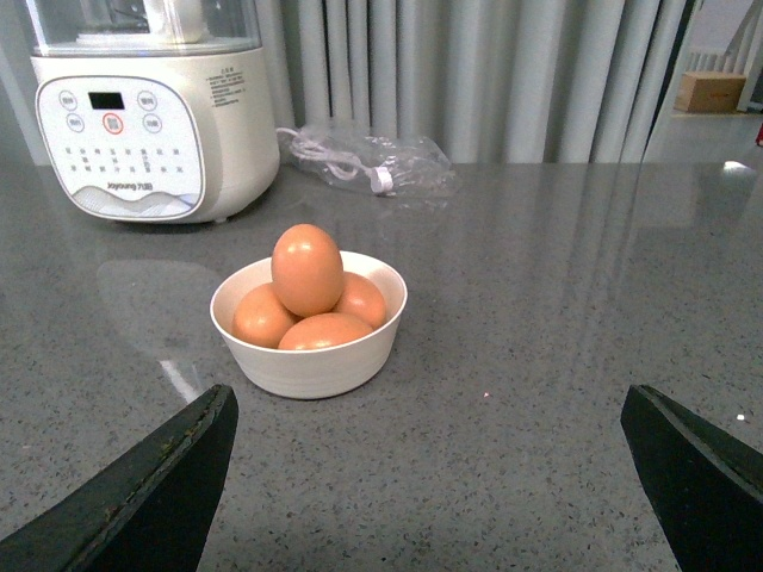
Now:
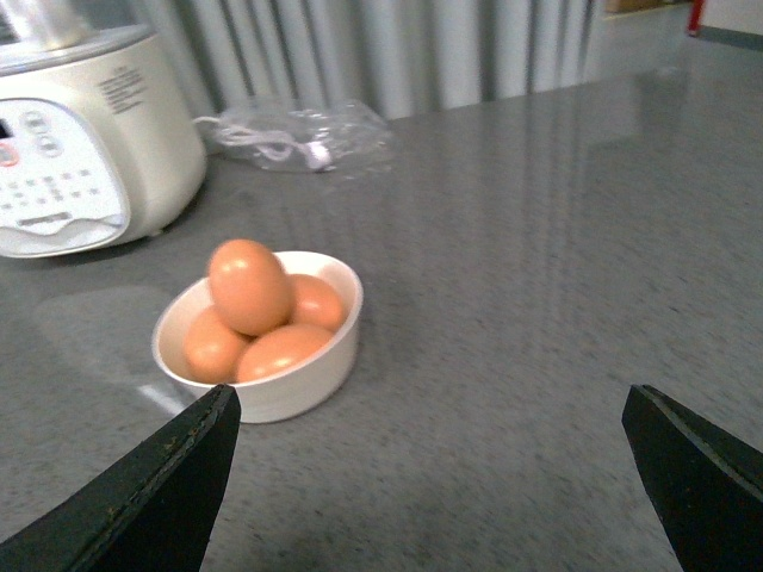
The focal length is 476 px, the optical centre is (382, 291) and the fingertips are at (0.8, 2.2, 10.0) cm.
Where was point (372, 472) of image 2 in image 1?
[386, 460]
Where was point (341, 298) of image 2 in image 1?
[386, 300]
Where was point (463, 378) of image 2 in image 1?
[486, 397]
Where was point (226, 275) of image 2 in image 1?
[290, 254]
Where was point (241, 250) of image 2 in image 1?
[309, 235]
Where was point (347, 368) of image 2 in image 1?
[378, 366]
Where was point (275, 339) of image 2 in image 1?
[321, 321]
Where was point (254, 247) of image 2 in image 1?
[321, 235]
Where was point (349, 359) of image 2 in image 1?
[382, 357]
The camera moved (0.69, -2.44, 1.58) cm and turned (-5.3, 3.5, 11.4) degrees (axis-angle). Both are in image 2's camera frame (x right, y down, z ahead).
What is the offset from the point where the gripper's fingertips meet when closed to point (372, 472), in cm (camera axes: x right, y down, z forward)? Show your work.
Same point in image 1: (386, 460)
Lens distortion: small
Corrected for the turn = (386, 460) rotated by (5.3, -3.5, -11.4) degrees = (385, 411)
Disparity in y = 411 − 472 = -61 px
Pixels from centre = 411 − 291 = 120 px
Depth = (focal length × move down − pixels from centre × move ahead) ÷ disparity = (476 × (-2.44) − 120 × 1.58) ÷ (-61) = (-1161.44 − 189.6) ÷ (-61) = -1351.04 ÷ (-61) = 22.1 cm
Right of the camera = (x − centre x) × depth ÷ focal length = (372 − 382) × 22.1 ÷ 476 = -0.5 cm
Down from the camera = (y − centre y) × depth ÷ focal length = (472 − 291) × 22.1 ÷ 476 = 8.4 cm
From the fingertips = (right, down, depth) − fingertips = (-0.5, 8.4, 22.1) − (0.8, 2.2, 10.0) = (-1.3, 6.2, 12.1) cm
Between the fingers? no
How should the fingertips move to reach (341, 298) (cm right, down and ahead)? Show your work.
Same point in image 1: (386, 300)
Lens distortion: small
Corrected for the turn = (386, 300) rotated by (5.3, -3.5, -11.4) degrees = (354, 258)
Disparity in y = 258 − 298 = -40 px
Pixels from centre = 258 − 291 = -33 px
Depth = (focal length × move down − pixels from centre × move ahead) ÷ disparity = (476 × (-2.44) − (-33) × 1.58) ÷ (-40) = (-1161.44 − (-52.14)) ÷ (-40) = -1109.3 ÷ (-40) = 27.7 cm
Right of the camera = (x − centre x) × depth ÷ focal length = (341 − 382) × 27.7 ÷ 476 = -2.4 cm
Down from the camera = (y − centre y) × depth ÷ focal length = (298 − 291) × 27.7 ÷ 476 = 0.4 cm
From the fingertips = (right, down, depth) − fingertips = (-2.4, 0.4, 27.7) − (0.8, 2.2, 10.0) = (-3.2, -1.8, 17.7) cm
Between the fingers? no
